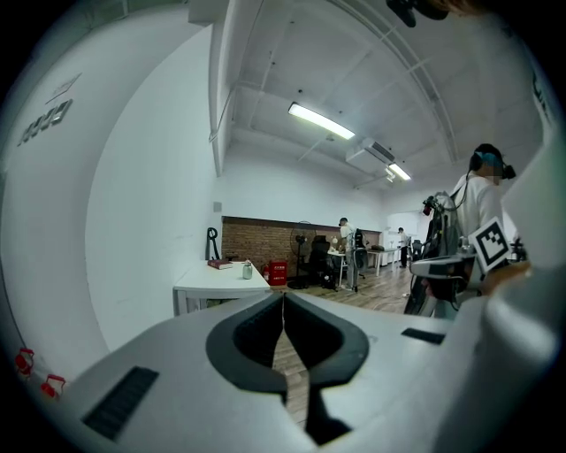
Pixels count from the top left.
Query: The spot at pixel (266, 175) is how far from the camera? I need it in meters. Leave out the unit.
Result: 2.95
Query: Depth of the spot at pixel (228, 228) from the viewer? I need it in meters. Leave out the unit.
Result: 2.72
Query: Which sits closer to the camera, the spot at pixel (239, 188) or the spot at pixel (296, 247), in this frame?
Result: spot at pixel (239, 188)
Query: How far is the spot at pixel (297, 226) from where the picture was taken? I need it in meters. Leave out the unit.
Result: 3.35
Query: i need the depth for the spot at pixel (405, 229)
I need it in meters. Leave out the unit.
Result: 4.47
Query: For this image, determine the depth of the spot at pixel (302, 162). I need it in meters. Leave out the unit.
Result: 3.36
